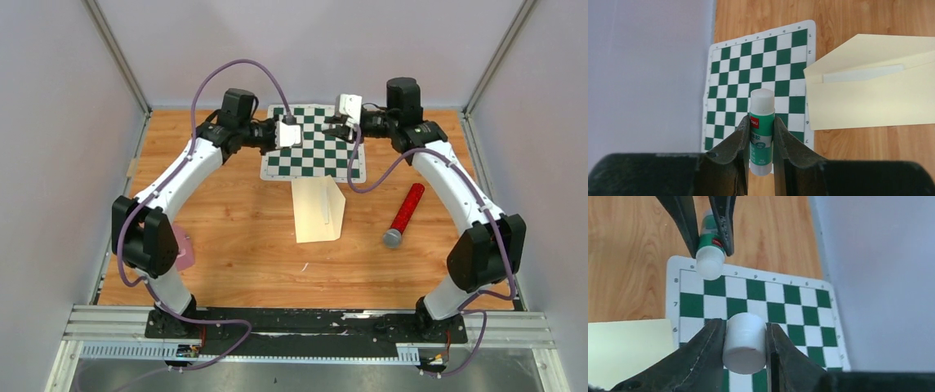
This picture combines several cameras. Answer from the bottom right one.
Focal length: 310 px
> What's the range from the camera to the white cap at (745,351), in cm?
13.1 cm
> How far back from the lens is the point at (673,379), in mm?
83 mm
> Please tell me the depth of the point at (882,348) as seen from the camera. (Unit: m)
0.525 m
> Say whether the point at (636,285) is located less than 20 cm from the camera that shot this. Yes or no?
No
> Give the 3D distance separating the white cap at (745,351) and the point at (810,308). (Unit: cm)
45.1 cm
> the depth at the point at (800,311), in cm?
55.7 cm
